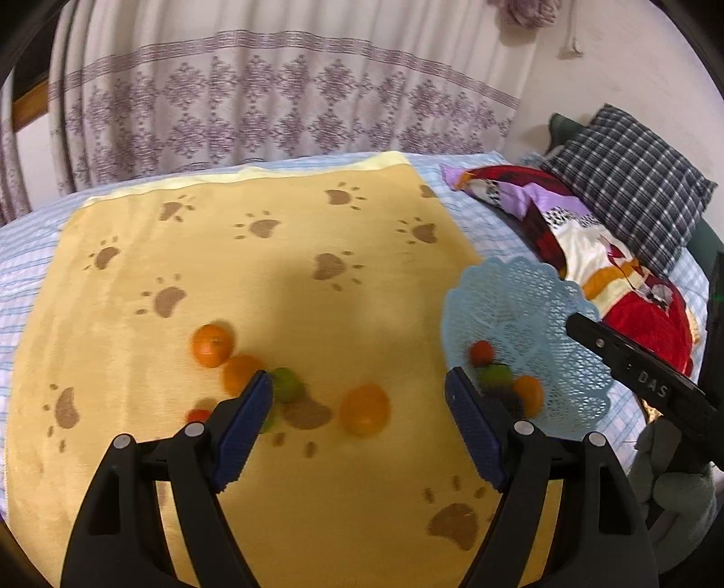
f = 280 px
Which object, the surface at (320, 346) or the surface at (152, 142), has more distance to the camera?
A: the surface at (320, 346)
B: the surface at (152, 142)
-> B
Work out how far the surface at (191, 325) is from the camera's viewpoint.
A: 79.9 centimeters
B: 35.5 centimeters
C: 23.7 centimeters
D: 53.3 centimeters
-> C
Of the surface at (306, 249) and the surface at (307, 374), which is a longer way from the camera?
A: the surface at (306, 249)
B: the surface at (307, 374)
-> A
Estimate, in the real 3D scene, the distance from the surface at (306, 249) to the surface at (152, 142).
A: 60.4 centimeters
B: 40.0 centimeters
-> A
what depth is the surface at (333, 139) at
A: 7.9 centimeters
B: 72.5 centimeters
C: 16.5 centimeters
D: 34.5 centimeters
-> B
